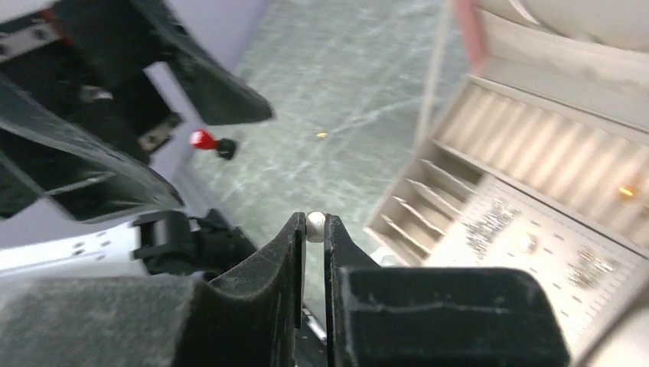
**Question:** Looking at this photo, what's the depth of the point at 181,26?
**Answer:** Roughly 21.1 centimetres.

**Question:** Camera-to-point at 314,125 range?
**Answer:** I'd estimate 51.0 centimetres.

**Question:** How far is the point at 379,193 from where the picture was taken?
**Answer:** Around 41.0 centimetres.

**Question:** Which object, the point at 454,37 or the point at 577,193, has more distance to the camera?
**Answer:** The point at 454,37, I'd say.

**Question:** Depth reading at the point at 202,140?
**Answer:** Its depth is about 58.0 centimetres.

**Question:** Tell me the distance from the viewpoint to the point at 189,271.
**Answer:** Depth: 45.7 centimetres.

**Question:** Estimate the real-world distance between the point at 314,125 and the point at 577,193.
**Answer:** They're about 35.6 centimetres apart.

